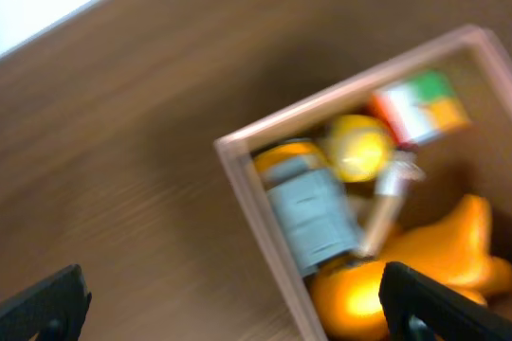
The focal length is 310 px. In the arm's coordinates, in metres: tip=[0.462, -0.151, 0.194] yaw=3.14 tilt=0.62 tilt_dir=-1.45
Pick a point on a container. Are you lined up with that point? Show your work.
Container: at (481, 162)
Going straight down, the gripper lands at: (255, 240)
Gap right in the picture ≈ 0.182 m
Gap up in the picture ≈ 0.065 m
Picture right, in the arm's axes = (cos(yaw), sin(yaw)) = (cos(3.14), sin(3.14)) = (-1.000, 0.002)
Picture up, in the arm's axes = (-sin(yaw), cos(yaw)) = (-0.002, -1.000)
Move = gap right × picture right + gap up × picture up = 0.182 × (-1.000, 0.002) + 0.065 × (-0.002, -1.000) = (-0.182, -0.065) m
Goal = tip + move = (0.462, -0.151) + (-0.182, -0.065) = (0.280, -0.216) m
Length of the move = √((-0.182)² + (-0.065)²) = 0.193 m
Lined up (within 0.02 m)? 0.193 ≥ 0.02, so no
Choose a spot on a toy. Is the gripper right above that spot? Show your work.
Toy: at (359, 141)
Going straight down, the gripper lands at: (255, 240)
Gap right in the picture ≈ 0.084 m
Gap up in the picture ≈ 0.080 m
Picture right, in the arm's axes = (cos(yaw), sin(yaw)) = (cos(3.14), sin(3.14)) = (-1.000, 0.002)
Picture up, in the arm's axes = (-sin(yaw), cos(yaw)) = (-0.002, -1.000)
Move = gap right × picture right + gap up × picture up = 0.084 × (-1.000, 0.002) + 0.080 × (-0.002, -1.000) = (-0.084, -0.080) m
Goal = tip + move = (0.462, -0.151) + (-0.084, -0.080) = (0.378, -0.231) m
Length of the move = √((-0.084)² + (-0.080)²) = 0.116 m
Lined up (within 0.02 m)? 0.116 ≥ 0.02, so no
